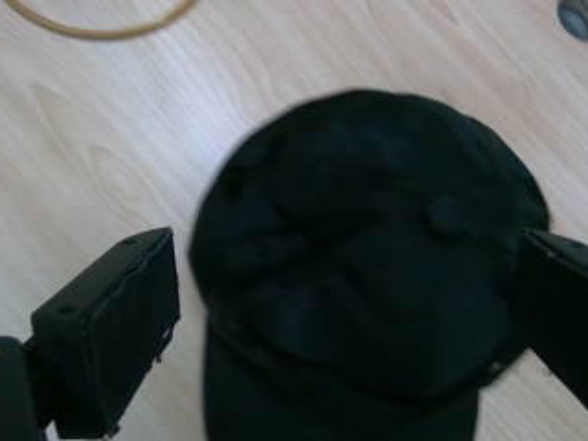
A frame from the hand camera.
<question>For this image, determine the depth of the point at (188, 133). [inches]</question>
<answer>Roughly 11.1 inches</answer>
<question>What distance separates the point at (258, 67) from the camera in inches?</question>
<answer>Roughly 11.7 inches</answer>
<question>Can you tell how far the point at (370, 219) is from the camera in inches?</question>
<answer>Roughly 9.9 inches</answer>
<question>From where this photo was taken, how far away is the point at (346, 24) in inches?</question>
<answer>Roughly 12.3 inches</answer>
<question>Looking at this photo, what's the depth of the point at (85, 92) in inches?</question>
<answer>Roughly 10.9 inches</answer>
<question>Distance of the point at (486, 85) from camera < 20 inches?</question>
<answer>Yes</answer>
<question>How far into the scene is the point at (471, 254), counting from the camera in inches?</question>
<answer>Roughly 10.0 inches</answer>
